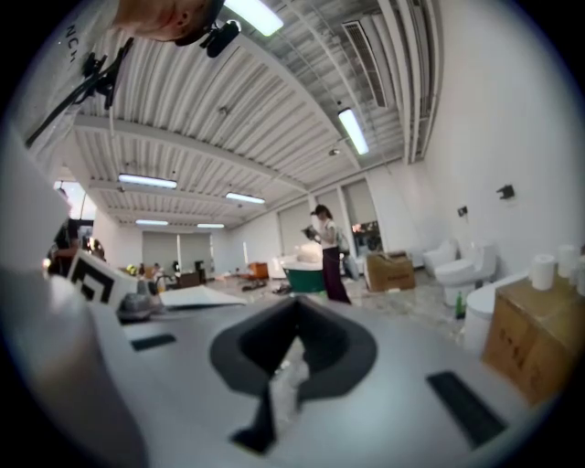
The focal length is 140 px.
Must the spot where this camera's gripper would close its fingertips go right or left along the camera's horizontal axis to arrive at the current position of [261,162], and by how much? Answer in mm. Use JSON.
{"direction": "left", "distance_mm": 742}

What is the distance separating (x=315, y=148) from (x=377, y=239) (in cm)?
266.4

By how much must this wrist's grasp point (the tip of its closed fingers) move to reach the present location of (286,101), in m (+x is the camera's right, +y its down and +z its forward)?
(-0.128, -1.819, 1.386)

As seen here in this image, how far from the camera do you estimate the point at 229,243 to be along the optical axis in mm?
6209

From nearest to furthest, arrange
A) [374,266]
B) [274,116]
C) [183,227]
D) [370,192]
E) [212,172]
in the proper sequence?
1. [274,116]
2. [374,266]
3. [212,172]
4. [370,192]
5. [183,227]

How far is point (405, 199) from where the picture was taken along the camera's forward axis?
272.2 cm

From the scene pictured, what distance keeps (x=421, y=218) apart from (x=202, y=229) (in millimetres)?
8177

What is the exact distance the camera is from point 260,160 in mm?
2700

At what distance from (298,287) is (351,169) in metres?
3.287

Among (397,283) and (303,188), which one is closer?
(397,283)

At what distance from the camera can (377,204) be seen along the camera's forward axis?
316.0 cm

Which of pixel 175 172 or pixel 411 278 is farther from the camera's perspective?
pixel 175 172

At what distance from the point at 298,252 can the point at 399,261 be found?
329.4 centimetres

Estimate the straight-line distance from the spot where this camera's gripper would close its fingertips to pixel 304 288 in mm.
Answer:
2992

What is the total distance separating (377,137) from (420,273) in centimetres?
298.2

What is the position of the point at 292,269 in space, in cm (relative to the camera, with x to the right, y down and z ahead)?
(-7.3, 86.3, 293.7)

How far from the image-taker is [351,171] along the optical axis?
3.410 metres

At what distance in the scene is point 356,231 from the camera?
3650mm

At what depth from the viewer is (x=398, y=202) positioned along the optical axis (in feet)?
9.295

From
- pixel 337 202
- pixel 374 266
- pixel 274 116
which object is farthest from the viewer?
pixel 337 202

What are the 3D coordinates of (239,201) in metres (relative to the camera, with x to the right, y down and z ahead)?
(-1.936, -0.955, 4.406)

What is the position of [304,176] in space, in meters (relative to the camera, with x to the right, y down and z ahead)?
(0.239, -1.483, 3.707)

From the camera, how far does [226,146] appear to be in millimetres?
2099

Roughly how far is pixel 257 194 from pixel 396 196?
3.921m

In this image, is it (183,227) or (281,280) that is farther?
(183,227)

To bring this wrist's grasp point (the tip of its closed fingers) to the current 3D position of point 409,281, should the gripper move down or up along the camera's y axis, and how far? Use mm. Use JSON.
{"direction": "down", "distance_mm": 803}

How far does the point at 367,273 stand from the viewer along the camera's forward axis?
2206mm
